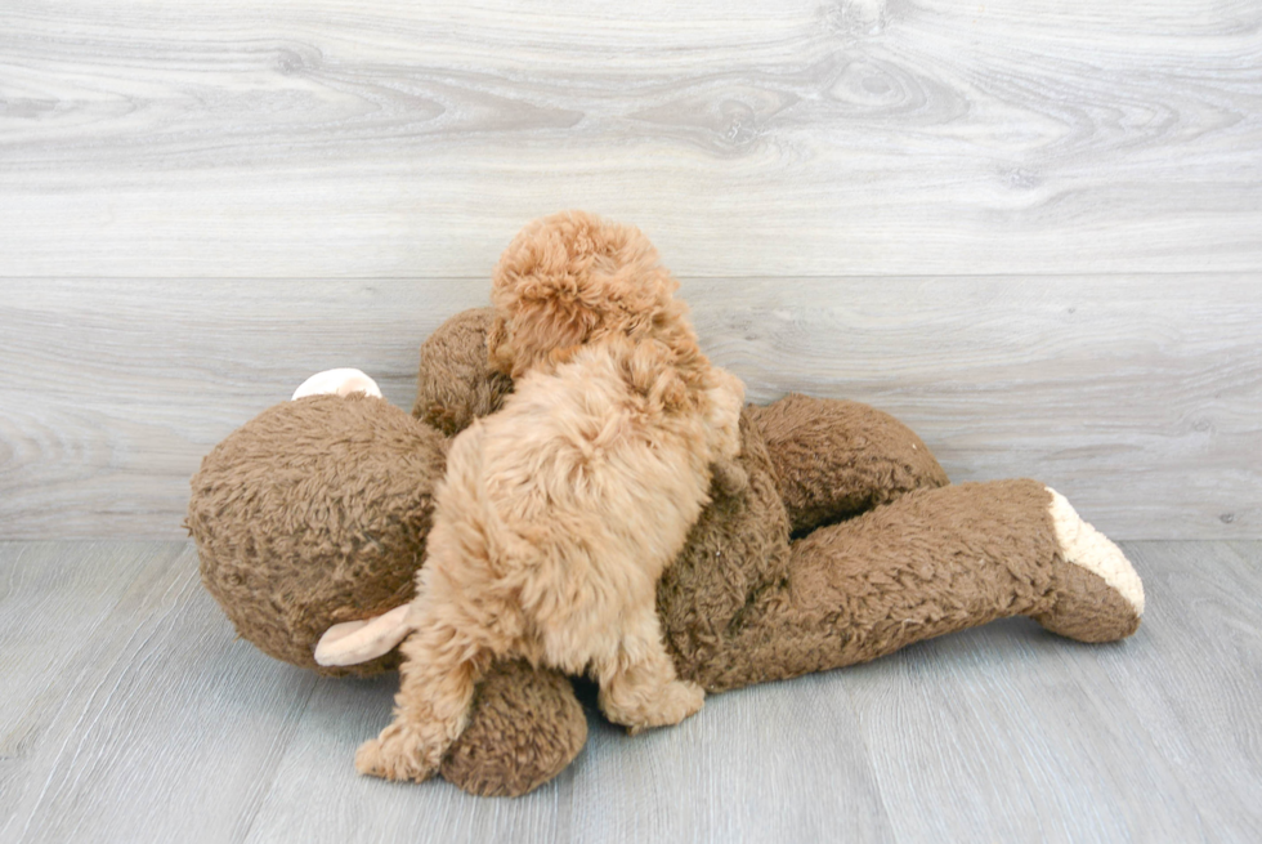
Say the depth of the light brown fluffy dog at (568,494). Measure in centimetres.

59.5 cm

Which is closer to where the photo was taken from, the spot at pixel (1047,317) or the stuffed animal toy at (728,592)?

The stuffed animal toy at (728,592)

Measure how far the light brown fluffy dog at (568,494) and the stuffed animal toy at (728,592) are from each other. Measure in centimetres.

13.6 cm

Less than 38 cm from the camera: is that where the spot at pixel (1011,271) is?

No

